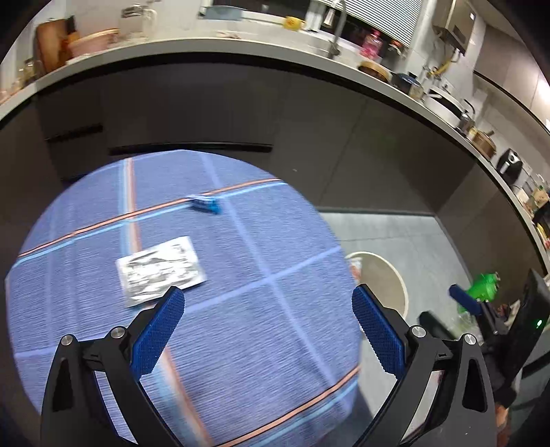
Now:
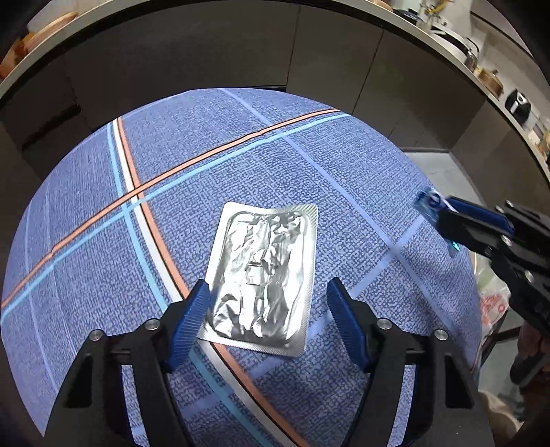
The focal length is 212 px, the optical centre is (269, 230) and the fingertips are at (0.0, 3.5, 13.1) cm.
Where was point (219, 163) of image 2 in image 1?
[179, 209]
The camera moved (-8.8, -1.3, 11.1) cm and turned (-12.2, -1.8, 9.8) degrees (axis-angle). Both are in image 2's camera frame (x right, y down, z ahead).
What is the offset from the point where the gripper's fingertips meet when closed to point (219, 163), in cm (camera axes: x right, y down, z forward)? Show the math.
Same point in image 1: (179, 209)
Lens distortion: too large to triangulate
Depth: about 16.6 cm
Right of the camera: about -4.2 cm
Down from the camera: about -5.6 cm
Offset = (right, down, depth) - fingertips = (-4.2, -5.6, 16.6) - (0.0, 3.5, 13.1) = (-4.2, -9.1, 3.5) cm
Between the fingers? no
